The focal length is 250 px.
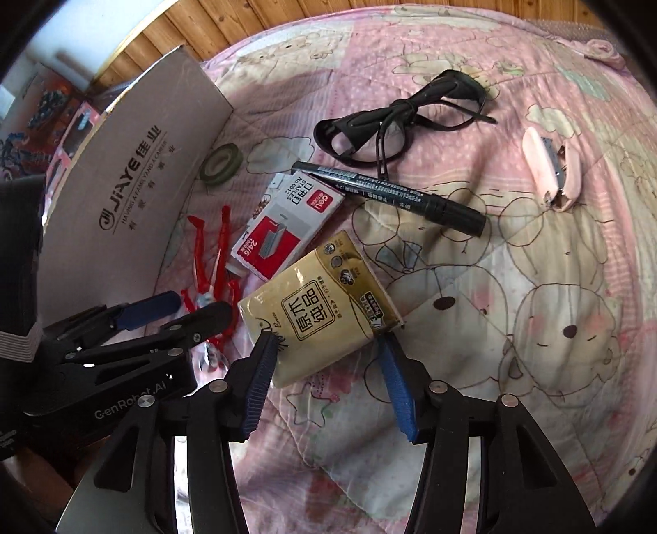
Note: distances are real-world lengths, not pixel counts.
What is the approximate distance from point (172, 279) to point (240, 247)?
3.89 inches

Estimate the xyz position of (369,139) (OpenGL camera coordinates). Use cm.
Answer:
(3.1, 9.4, -16.0)

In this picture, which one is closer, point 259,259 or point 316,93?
point 259,259

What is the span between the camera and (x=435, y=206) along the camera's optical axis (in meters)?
0.126

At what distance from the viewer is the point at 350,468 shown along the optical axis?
10.9cm

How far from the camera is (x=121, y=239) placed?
6.50 inches

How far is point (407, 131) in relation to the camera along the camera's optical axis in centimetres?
16.5

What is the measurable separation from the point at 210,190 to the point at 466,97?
0.787 feet

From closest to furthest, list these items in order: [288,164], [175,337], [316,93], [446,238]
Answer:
[175,337] < [446,238] < [288,164] < [316,93]

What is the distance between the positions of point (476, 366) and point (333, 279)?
0.286 feet

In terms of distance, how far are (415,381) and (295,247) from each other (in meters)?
0.100

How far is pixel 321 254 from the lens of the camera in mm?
124

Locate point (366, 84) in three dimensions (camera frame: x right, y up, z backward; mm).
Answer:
(41, 188, -199)

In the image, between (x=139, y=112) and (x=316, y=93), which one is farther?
(x=316, y=93)

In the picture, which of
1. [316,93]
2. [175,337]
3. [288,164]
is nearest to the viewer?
[175,337]

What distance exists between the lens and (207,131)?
233mm

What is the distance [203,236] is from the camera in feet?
0.650

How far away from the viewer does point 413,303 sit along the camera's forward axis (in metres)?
0.129

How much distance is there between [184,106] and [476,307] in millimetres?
305

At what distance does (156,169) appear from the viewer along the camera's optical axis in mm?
185

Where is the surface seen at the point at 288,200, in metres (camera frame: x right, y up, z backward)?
(-0.023, 0.045, -0.154)

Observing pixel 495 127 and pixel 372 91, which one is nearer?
pixel 495 127

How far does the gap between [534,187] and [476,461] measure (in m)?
0.173
